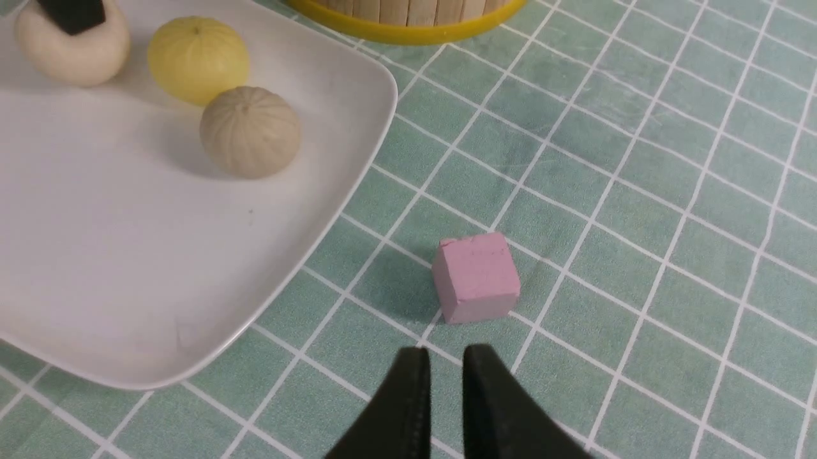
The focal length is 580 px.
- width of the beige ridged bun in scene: 4.7 centimeters
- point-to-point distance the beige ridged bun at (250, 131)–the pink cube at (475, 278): 13.1 centimeters
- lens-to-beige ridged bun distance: 28.4 centimeters
